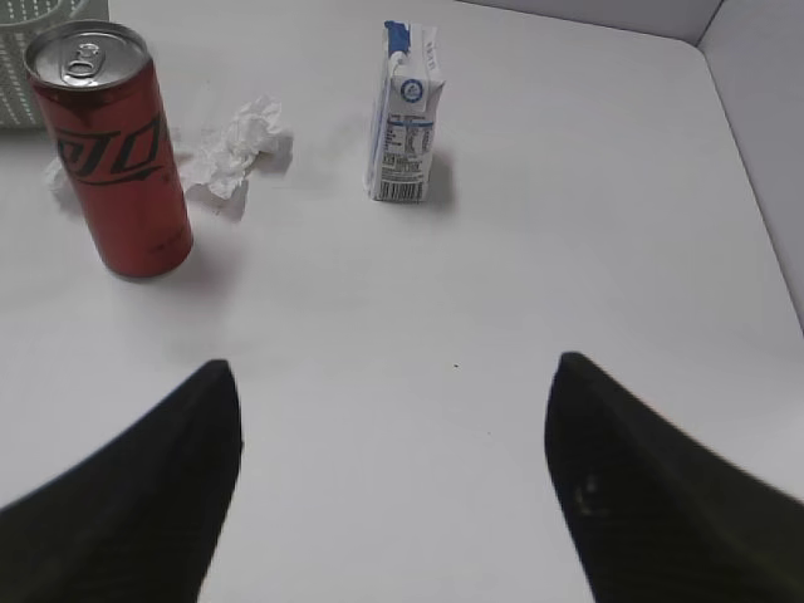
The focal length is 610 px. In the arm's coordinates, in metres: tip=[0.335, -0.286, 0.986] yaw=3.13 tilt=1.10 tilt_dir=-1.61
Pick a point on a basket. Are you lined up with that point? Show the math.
Basket: at (18, 107)
Going straight down, the gripper lands: below the image
Offset right in the image ~ -0.235 m
Offset up in the image ~ 0.290 m
Image right, in the arm's axes = (cos(yaw), sin(yaw)) = (cos(3.13), sin(3.13)) = (-1.000, 0.012)
Image up, in the arm's axes = (-sin(yaw), cos(yaw)) = (-0.012, -1.000)
Move = offset right * image right + offset up * image up = -0.235 * (-1.000, 0.012) + 0.290 * (-0.012, -1.000) = (0.232, -0.293) m
Goal = tip + move = (0.335, -0.286) + (0.232, -0.293) = (0.567, -0.579) m
Distance to move = sqrt(0.232**2 + (-0.293)**2) = 0.374 m
Lined up (within 0.02 m)? 0.374 >= 0.02, so no
